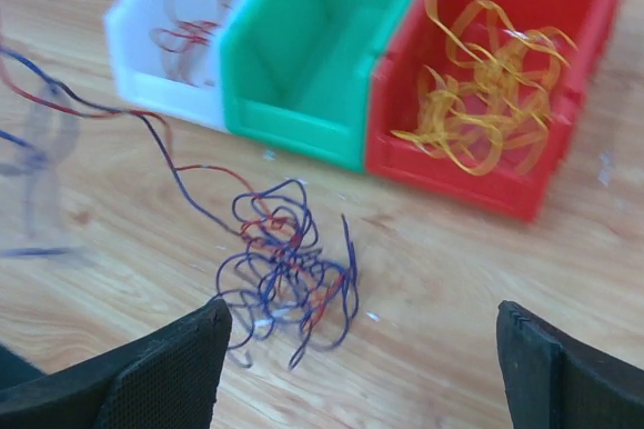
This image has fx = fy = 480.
What side-to-side motion aligns the claw with the white bin at <177, 98>? A rough figure will do. Reply in plain English.
About 0.16 metres to the left, I think.
Align with the red plastic bin at <575, 9>: left or right? Reply in plain English.
Hmm, right.
Distance of the white bin at <177, 98> from the lens? A rough figure will do. Reply in plain English.
It's roughly 0.38 metres from the lens.
